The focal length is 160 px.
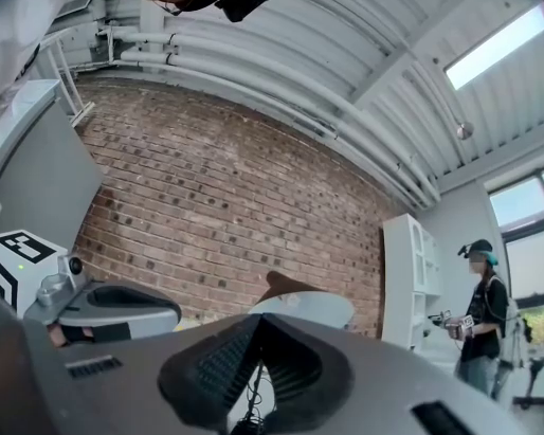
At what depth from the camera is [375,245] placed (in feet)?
4.554

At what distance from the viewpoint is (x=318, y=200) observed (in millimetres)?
1215

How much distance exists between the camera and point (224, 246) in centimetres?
80.8

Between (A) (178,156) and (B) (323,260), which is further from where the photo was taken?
(B) (323,260)

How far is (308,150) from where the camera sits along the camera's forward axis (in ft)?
4.535

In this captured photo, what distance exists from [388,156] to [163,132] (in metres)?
2.194

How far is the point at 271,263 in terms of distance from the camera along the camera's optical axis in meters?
0.888

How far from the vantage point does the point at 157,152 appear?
0.807 meters

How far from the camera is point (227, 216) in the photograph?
2.841 feet

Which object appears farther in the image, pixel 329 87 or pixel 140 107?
pixel 329 87

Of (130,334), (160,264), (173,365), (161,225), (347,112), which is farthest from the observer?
(347,112)

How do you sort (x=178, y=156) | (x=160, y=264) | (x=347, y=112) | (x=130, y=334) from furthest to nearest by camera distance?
(x=347, y=112) → (x=178, y=156) → (x=160, y=264) → (x=130, y=334)

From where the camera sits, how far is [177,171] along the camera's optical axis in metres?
0.825

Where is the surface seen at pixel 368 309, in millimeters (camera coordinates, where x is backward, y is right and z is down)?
(-1115, 829, 761)

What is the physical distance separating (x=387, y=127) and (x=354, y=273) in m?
1.701

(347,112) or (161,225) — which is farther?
(347,112)

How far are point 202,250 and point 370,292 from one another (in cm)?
137.1

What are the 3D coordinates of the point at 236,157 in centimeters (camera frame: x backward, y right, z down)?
(-102.5, -23.3, -40.6)

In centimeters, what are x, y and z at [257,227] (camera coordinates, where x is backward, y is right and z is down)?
(-92.4, -8.3, 5.5)

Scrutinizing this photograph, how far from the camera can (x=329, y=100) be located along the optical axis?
1.106 m

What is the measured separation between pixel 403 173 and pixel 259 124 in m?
1.716

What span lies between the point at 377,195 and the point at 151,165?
2.147 metres

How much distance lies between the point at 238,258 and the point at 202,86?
1.487 meters
